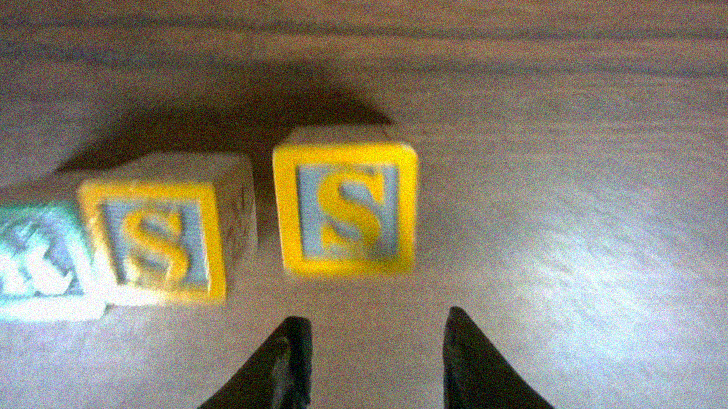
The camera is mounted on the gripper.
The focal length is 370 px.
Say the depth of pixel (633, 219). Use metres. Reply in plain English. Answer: Around 0.117m.
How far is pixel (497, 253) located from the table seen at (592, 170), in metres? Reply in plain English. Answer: It comes to 0.038m.
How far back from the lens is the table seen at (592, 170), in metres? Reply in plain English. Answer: 0.111m or so.
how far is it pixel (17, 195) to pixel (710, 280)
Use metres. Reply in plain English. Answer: Straight line: 0.205m.
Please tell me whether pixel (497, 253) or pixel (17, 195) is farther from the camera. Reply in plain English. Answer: Pixel (497, 253) sits farther back.
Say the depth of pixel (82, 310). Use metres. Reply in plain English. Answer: Maybe 0.091m.
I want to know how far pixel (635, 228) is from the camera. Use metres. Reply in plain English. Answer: Around 0.118m.
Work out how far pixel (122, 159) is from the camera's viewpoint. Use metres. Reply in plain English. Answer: It's roughly 0.109m from the lens.
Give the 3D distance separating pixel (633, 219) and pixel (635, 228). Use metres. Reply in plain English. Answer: My estimate is 0.004m.
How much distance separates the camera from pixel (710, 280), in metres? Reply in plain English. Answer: Roughly 0.124m.
